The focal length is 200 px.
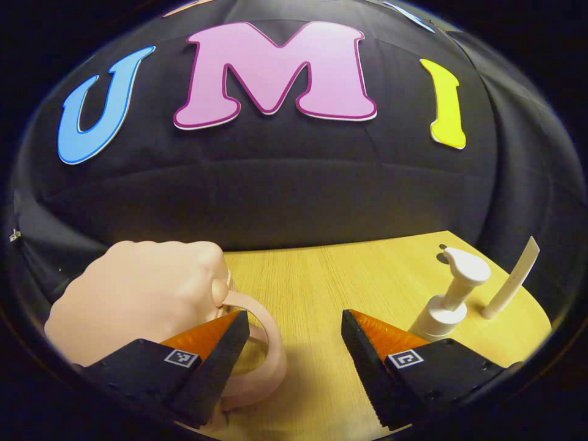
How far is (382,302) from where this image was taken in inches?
10.61

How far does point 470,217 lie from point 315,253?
0.589 m

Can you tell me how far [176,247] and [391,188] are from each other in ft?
1.407

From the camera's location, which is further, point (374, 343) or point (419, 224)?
point (419, 224)

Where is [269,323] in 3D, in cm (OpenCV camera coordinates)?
(-2.4, 11.3, 16.7)

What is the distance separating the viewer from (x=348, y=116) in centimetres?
30.6

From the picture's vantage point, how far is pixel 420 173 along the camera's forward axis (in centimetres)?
38.4

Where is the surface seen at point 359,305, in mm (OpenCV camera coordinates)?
(102, 150, 271)

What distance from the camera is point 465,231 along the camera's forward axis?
1.704ft

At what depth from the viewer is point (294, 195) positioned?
0.388m

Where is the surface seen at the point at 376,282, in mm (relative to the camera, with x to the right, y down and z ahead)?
(147, 125, 319)

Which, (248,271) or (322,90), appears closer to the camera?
(322,90)

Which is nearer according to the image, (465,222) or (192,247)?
(192,247)

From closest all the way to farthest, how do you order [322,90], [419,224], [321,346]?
[321,346] → [322,90] → [419,224]

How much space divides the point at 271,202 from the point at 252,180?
0.063 meters

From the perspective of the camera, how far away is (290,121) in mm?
307

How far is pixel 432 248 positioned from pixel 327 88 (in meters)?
0.467

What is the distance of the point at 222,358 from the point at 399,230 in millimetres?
500

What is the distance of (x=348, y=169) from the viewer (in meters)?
0.368

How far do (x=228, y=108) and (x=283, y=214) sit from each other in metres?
0.260

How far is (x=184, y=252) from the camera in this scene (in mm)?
226

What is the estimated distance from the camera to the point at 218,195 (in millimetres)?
369

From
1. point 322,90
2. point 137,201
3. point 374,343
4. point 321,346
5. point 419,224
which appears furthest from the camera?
point 419,224
